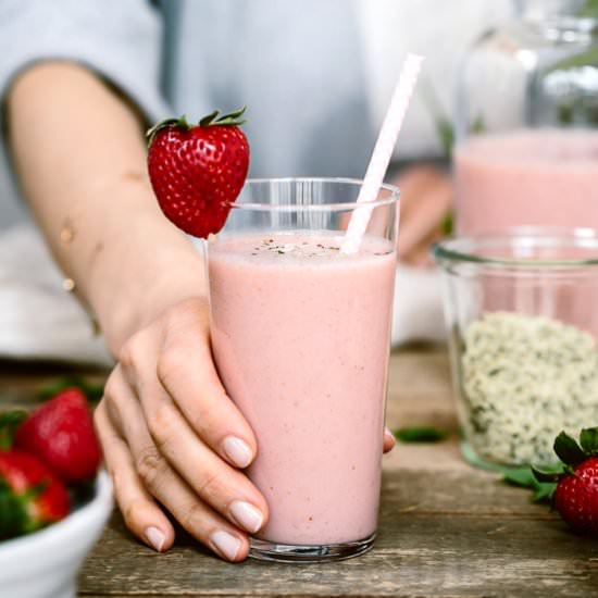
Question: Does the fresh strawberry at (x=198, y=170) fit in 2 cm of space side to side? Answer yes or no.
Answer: no

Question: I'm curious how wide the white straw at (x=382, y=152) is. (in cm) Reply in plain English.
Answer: 0.7 cm, roughly.

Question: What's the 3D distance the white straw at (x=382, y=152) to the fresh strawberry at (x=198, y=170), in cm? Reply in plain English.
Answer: Around 8.4 cm.

